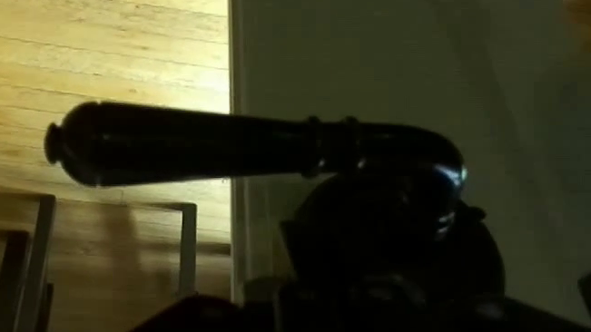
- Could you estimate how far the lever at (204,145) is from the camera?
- about 0.17 metres
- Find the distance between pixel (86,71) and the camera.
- about 1.43 metres
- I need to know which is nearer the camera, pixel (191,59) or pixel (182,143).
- pixel (182,143)
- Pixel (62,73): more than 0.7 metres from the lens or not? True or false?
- true
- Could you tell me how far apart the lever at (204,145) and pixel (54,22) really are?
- about 1.29 metres
